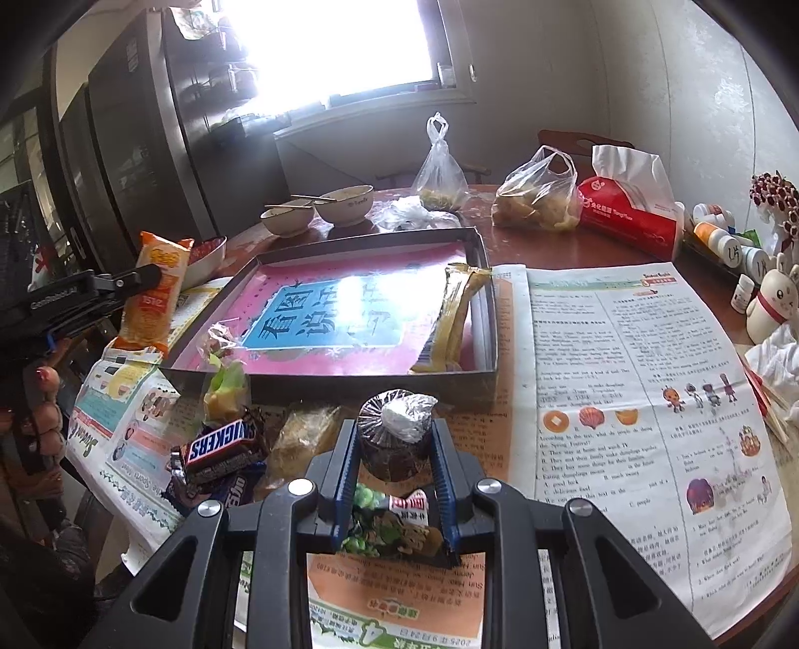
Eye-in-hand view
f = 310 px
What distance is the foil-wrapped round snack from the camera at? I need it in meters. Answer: Roughly 0.098 meters from the viewpoint.
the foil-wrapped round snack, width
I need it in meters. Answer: Approximately 0.026 meters.
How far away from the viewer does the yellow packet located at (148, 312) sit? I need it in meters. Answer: Roughly 0.171 meters.
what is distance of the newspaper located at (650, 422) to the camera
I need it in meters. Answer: 0.156 meters, roughly.
